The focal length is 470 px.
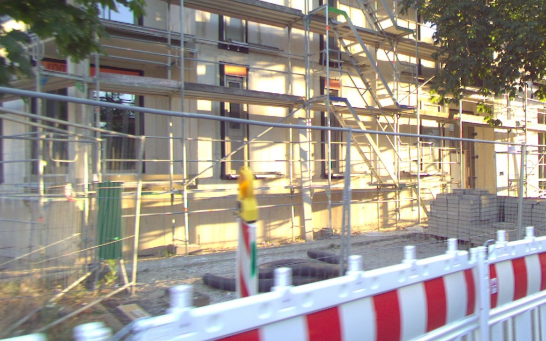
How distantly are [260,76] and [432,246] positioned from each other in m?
5.89

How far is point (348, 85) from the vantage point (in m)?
13.5

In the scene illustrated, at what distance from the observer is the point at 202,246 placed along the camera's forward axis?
1058 cm

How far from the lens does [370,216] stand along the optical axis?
1381 cm

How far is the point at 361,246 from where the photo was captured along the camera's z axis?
944cm

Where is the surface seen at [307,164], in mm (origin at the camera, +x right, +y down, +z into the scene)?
(829, -136, 11063)

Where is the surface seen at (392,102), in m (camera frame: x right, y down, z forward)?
(3.13, -1.70, 11.91)

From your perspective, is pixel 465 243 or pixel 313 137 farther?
pixel 313 137

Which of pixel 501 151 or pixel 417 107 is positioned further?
pixel 501 151

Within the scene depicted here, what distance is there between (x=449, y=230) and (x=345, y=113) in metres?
4.95

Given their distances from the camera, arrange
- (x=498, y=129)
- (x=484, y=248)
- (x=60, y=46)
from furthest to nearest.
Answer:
(x=498, y=129), (x=484, y=248), (x=60, y=46)

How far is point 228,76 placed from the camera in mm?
11439

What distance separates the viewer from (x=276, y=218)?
1207 cm

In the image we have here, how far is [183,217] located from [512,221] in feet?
23.5

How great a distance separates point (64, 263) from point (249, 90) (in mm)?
5011

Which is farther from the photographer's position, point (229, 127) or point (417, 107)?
point (417, 107)

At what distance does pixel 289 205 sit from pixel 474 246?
4.87 m

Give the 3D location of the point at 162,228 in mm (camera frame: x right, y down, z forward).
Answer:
(-2397, 1217, 10546)

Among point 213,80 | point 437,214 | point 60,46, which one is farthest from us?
point 213,80

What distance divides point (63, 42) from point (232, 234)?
612 cm

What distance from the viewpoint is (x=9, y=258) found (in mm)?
10486

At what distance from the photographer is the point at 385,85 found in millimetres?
14289

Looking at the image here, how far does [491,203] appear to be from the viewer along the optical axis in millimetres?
9411
